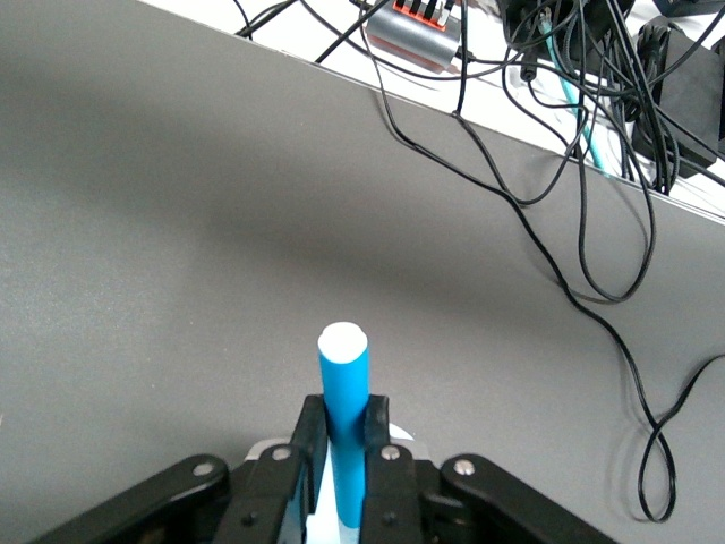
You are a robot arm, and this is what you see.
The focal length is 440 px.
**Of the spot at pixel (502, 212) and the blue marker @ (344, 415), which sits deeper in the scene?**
spot at pixel (502, 212)

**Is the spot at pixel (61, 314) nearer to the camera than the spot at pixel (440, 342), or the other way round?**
spot at pixel (61, 314)

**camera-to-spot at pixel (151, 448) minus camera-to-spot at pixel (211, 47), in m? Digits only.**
-0.110

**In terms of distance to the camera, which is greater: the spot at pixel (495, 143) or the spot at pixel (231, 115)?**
spot at pixel (495, 143)

